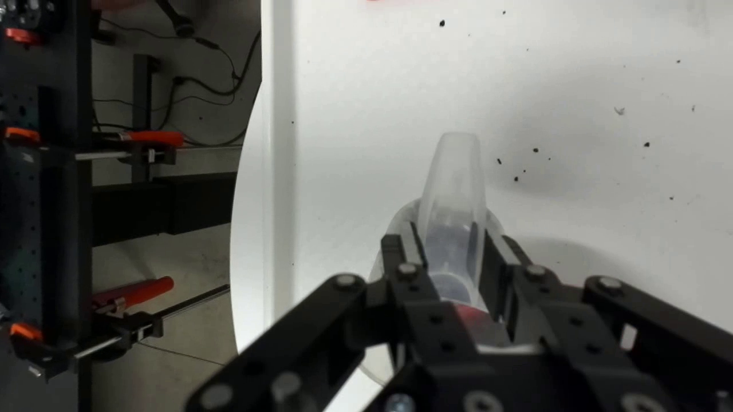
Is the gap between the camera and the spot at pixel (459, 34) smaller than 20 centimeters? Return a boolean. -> False
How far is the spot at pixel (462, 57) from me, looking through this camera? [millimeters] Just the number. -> 322
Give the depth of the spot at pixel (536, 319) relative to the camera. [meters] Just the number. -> 0.111
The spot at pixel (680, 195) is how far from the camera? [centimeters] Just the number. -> 27.5
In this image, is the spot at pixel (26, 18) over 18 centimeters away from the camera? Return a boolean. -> True
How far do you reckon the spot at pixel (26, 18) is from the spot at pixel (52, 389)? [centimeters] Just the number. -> 36.4
